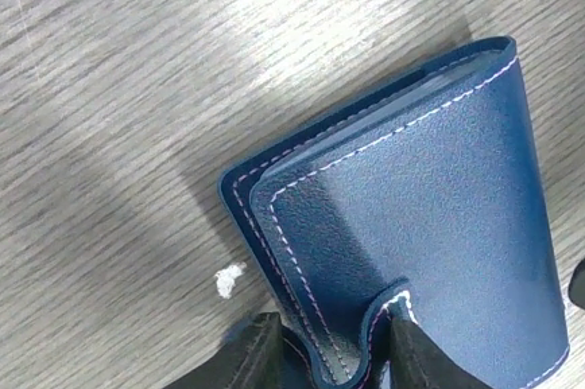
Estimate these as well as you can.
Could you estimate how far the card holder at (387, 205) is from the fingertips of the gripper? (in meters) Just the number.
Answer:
0.036
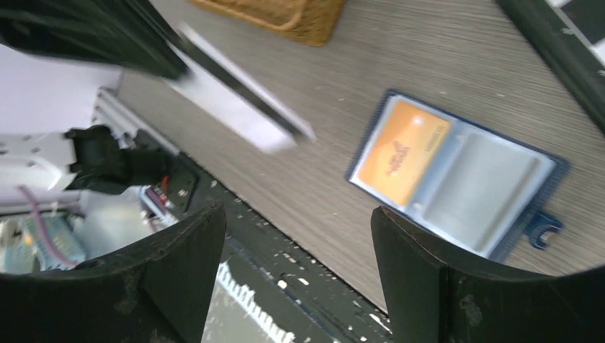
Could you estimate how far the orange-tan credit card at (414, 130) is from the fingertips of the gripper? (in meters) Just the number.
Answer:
0.176
